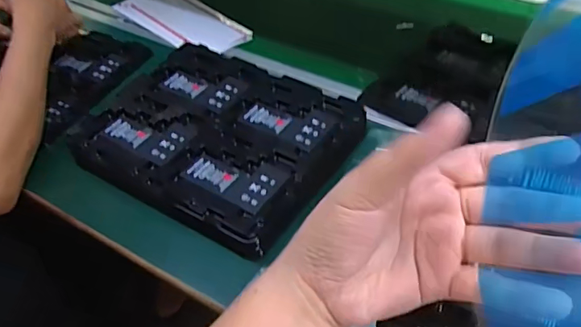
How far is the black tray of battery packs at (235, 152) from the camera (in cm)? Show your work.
Edge pixels: (124, 87), (317, 193)
Real size ≈ 25.3 cm
Size in the image = √((317 − 124)² + (193 − 87)²) = 220 px
Focal length ≈ 490 px
Depth = focal length × real size / size in the image = 490 × 25.3 / 220 = 56.4 cm
